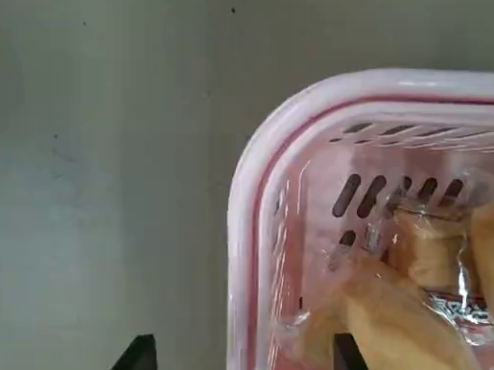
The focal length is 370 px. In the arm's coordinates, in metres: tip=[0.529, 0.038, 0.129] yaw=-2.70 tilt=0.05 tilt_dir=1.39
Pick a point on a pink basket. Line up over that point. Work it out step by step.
Pink basket: at (248, 260)
Spot straight below the gripper: (247, 342)
Error right in the image ≈ 0.004 m
Error up in the image ≈ 0.044 m
Image right, in the arm's axes = (cos(yaw), sin(yaw)) = (cos(-2.70), sin(-2.70)) = (-0.904, -0.427)
Image up, in the arm's axes = (-sin(yaw), cos(yaw)) = (0.427, -0.904)
Move = error right × image right + error up × image up = 0.004 × (-0.904, -0.427) + 0.044 × (0.427, -0.904) = (0.015, -0.041) m
New position = tip + move = (0.529, 0.038) + (0.015, -0.041) = (0.544, -0.003) m
Distance to move = √(0.015² + (-0.041)²) = 0.044 m
Lined up to begin with (within 0.02 m)? 0.044 ≥ 0.02, so no
